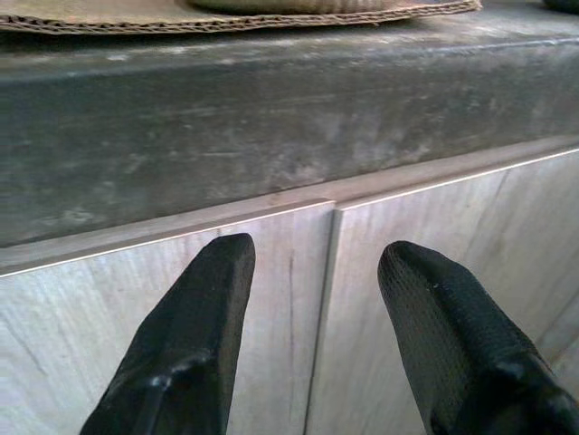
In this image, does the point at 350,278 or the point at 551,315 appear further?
the point at 551,315

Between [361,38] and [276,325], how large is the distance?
0.680 ft

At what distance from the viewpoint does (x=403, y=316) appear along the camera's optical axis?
8.6cm

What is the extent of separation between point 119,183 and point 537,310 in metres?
0.583

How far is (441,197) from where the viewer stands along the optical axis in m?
0.267

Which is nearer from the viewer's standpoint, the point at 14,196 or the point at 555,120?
the point at 14,196

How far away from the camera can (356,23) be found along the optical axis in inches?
7.94

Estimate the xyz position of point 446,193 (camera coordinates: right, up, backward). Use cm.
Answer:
(11.2, 1.6, -26.7)

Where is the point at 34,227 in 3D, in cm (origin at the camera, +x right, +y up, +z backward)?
(-11.6, -0.5, -16.6)

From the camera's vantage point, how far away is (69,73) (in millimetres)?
139

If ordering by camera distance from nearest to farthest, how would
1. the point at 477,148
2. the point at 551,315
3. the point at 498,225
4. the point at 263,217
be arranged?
the point at 263,217, the point at 477,148, the point at 498,225, the point at 551,315

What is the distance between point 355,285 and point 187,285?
0.231 m

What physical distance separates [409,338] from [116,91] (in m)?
0.139

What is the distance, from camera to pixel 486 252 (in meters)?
0.348

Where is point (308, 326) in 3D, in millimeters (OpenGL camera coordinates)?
(13, -92, -305)

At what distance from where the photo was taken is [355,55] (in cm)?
18.1

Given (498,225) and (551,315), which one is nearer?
(498,225)

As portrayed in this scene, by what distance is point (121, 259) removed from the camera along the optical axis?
0.195 m

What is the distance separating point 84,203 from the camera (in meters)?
0.168

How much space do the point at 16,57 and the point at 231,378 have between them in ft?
0.489

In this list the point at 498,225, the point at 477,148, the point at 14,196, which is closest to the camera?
the point at 14,196

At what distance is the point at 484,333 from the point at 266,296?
209 millimetres

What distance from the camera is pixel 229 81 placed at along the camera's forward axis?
0.162 meters
